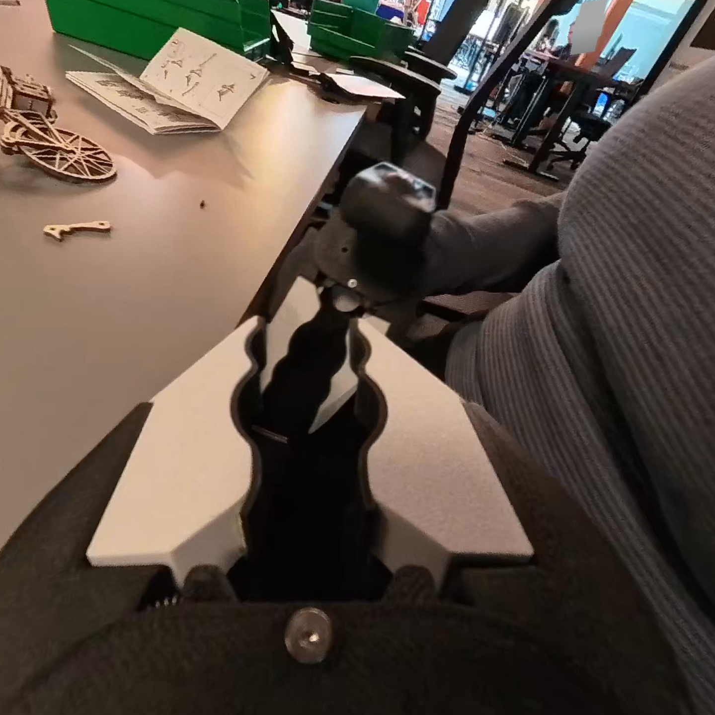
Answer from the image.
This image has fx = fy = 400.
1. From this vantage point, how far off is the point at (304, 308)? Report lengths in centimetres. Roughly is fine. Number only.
28
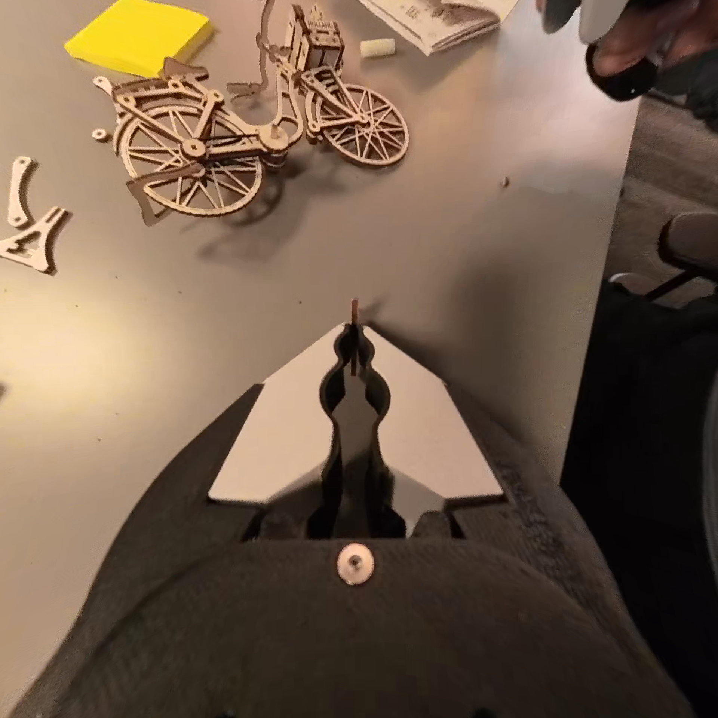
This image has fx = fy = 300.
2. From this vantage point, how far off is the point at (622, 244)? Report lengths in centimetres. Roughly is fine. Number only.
109
